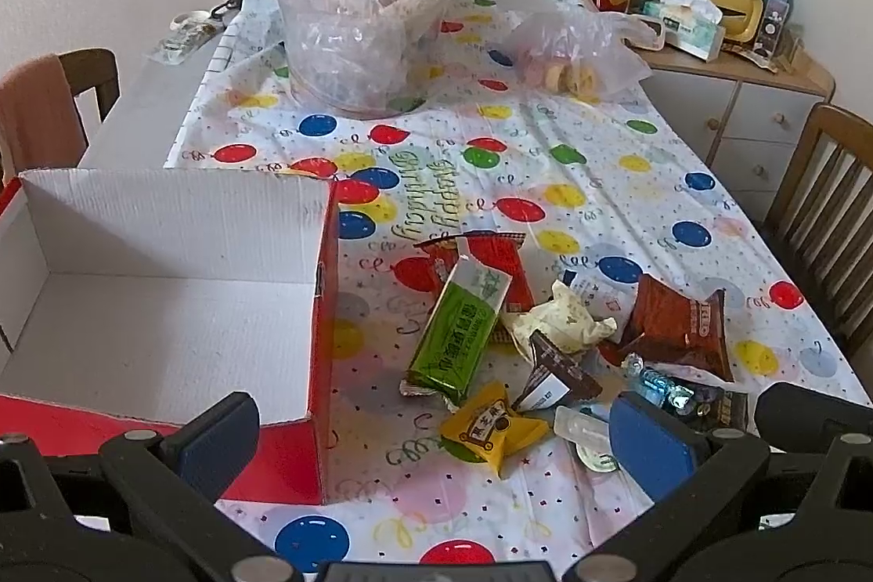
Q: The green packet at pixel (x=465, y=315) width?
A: 1.7 inches
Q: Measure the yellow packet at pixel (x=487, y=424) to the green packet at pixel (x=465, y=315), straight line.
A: 3.3 inches
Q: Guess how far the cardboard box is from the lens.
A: 16.6 inches
